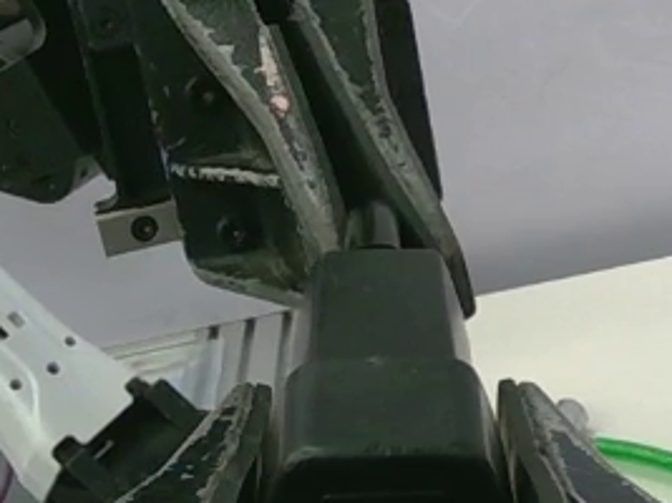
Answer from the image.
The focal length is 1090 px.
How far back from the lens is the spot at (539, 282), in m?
I'd say 0.836 metres.

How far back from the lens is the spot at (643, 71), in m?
I'd say 0.750 metres.

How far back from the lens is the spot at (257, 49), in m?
I'd say 0.196 metres.

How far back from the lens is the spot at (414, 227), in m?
I'd say 0.175 metres.

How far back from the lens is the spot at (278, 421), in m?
I'd say 0.109 metres.

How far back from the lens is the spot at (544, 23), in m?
I'd say 0.736 metres.

